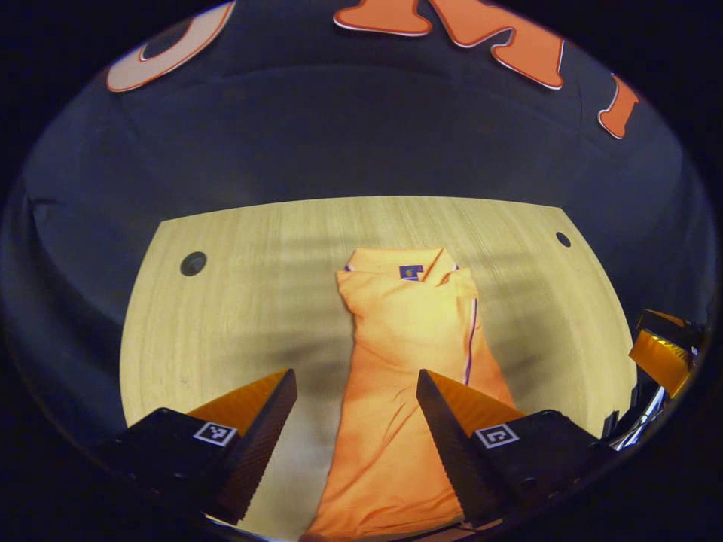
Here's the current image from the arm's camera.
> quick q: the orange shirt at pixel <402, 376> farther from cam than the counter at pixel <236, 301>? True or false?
false
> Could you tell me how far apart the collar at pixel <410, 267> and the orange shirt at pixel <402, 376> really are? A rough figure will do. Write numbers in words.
twenty centimetres
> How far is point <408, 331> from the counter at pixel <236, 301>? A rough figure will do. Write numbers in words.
twenty-seven centimetres
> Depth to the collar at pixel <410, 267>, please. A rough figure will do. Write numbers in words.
thirty-nine centimetres
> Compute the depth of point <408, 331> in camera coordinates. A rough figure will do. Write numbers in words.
thirty-two centimetres
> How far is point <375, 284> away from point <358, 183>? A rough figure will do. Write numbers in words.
twenty-four centimetres
